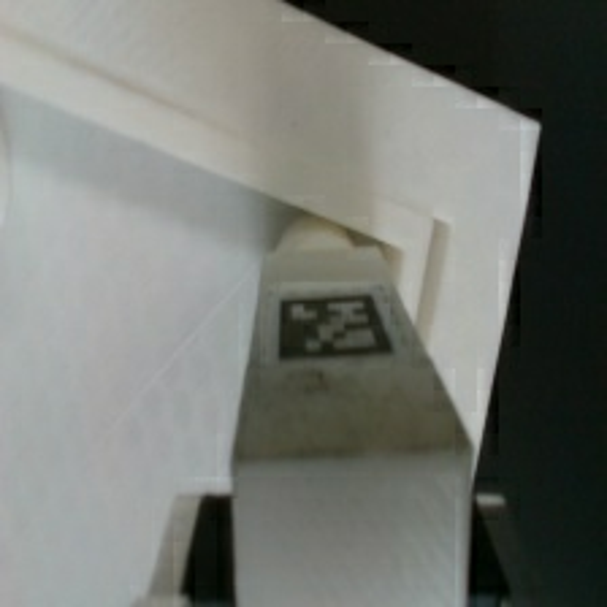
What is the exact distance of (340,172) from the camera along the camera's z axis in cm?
11.3

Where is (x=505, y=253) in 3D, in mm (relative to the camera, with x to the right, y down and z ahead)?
(55, -7, 119)

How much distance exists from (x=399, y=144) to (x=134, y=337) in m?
0.093

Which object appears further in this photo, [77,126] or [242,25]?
[77,126]

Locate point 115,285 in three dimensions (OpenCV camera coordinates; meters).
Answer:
(-0.063, -0.002, 0.141)

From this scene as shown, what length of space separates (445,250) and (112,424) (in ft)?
0.373

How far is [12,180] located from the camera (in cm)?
13.4

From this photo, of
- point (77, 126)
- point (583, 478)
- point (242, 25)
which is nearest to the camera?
point (242, 25)

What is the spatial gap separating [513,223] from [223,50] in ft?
0.267

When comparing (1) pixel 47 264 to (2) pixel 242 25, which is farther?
(1) pixel 47 264

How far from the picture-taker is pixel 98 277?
0.140 m

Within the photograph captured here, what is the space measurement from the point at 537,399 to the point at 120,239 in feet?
0.485

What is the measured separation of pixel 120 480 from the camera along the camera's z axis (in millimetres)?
151

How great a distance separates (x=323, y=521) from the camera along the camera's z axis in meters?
0.060

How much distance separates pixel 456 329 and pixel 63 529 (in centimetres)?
13.9

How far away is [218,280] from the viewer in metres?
0.142

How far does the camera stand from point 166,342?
0.144 m

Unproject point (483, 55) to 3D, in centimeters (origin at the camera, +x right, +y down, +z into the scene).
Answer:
(5.6, -4.4, 13.7)

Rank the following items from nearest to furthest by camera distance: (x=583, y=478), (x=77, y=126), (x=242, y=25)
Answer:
1. (x=242, y=25)
2. (x=77, y=126)
3. (x=583, y=478)

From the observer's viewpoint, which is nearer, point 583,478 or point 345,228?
point 345,228

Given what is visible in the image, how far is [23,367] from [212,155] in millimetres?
85

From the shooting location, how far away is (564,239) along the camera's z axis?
0.147 m

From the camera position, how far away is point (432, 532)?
61mm
